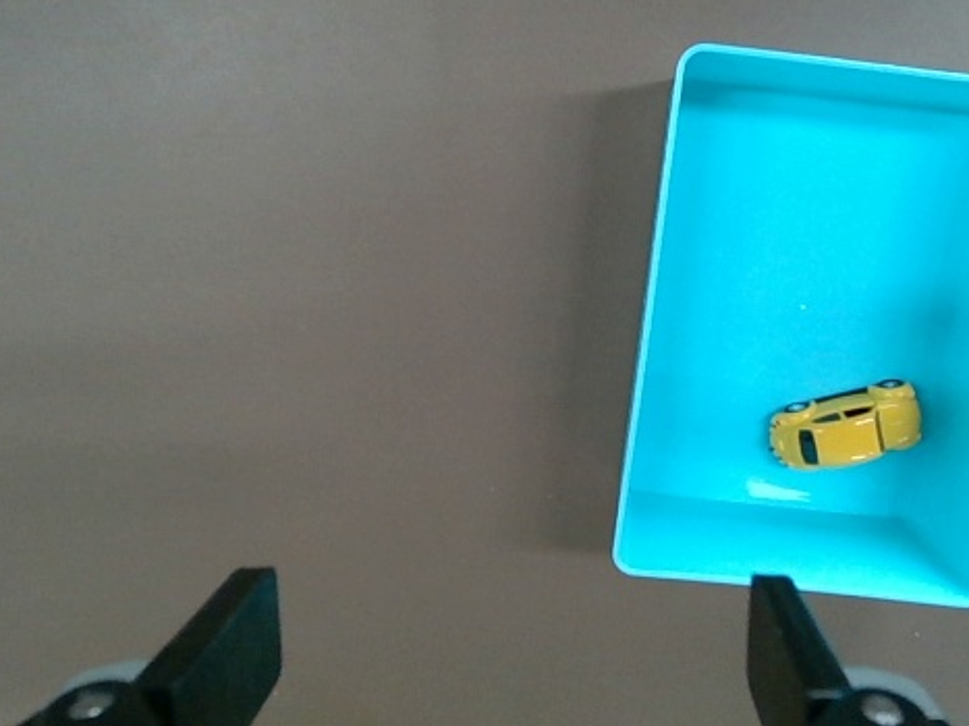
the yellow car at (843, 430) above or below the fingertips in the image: above
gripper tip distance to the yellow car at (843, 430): 43.4 cm
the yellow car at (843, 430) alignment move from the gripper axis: right by 20.0 cm, down by 7.4 cm
